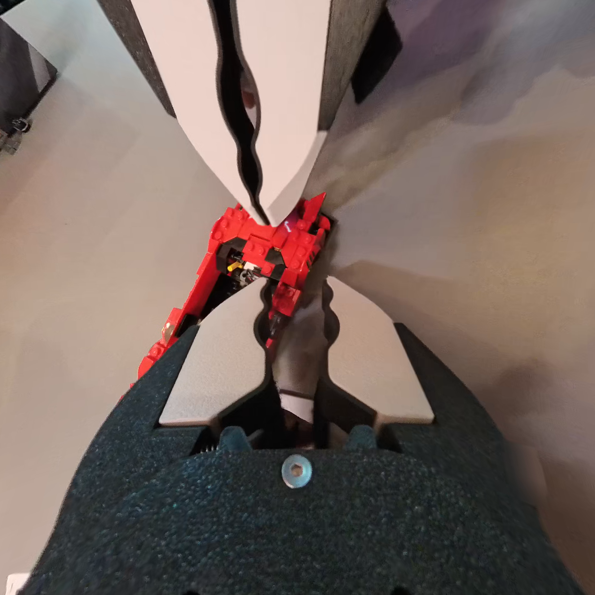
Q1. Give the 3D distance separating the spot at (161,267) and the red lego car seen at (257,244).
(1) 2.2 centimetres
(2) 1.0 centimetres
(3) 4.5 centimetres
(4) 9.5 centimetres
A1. (4)

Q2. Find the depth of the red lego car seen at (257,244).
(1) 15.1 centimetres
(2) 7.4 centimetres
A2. (1)

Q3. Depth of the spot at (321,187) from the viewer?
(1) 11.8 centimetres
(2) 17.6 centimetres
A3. (2)

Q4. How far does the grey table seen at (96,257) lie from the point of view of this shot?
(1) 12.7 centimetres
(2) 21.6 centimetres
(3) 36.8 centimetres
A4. (2)

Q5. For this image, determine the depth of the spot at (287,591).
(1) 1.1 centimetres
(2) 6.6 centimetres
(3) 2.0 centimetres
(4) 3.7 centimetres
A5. (4)

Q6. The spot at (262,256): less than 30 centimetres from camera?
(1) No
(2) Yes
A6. (2)

